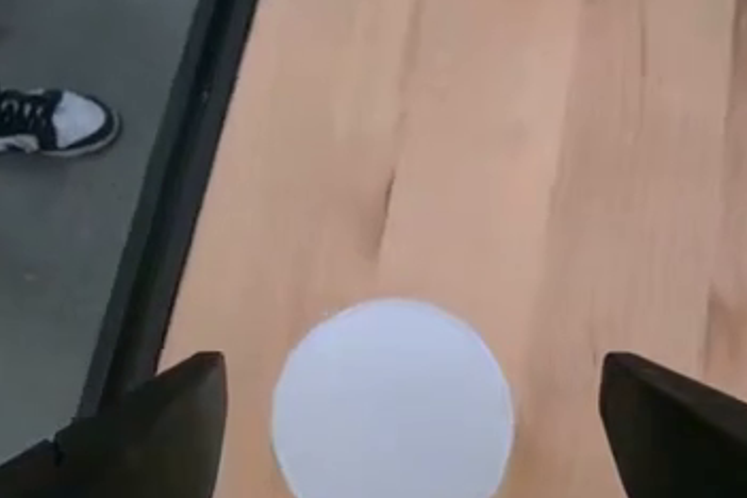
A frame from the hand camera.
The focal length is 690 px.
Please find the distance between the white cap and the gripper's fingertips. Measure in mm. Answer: 21 mm.
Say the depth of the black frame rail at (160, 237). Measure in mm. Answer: 207 mm.
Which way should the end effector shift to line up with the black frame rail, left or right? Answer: Left.
